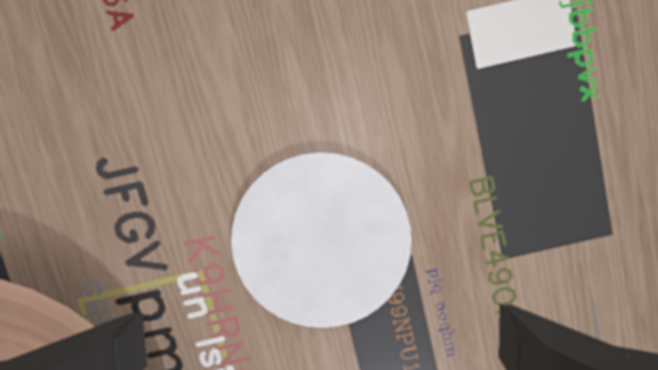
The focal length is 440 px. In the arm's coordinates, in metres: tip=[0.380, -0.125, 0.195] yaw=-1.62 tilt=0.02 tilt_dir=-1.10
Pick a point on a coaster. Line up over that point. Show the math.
Coaster: pixel (322, 239)
Going straight down, the gripper lands at: (331, 235)
Gap right in the picture ≈ -0.005 m
Gap up in the picture ≈ -0.001 m
Picture right, in the arm's axes = (cos(yaw), sin(yaw)) = (cos(-1.62), sin(-1.62)) = (-0.049, -0.999)
Picture up, in the arm's axes = (-sin(yaw), cos(yaw)) = (0.999, -0.049)
Move = gap right * picture right + gap up * picture up = -0.005 * (-0.049, -0.999) + (-0.001) * (0.999, -0.049) = (-0.001, 0.005) m
New position = tip + move = (0.380, -0.125) + (-0.001, 0.005) = (0.379, -0.120) m
Length of the move = sqrt((-0.001)^2 + 0.005^2) = 0.005 m
Already lined up (within 0.02 m)? 0.005 < 0.02, so yes
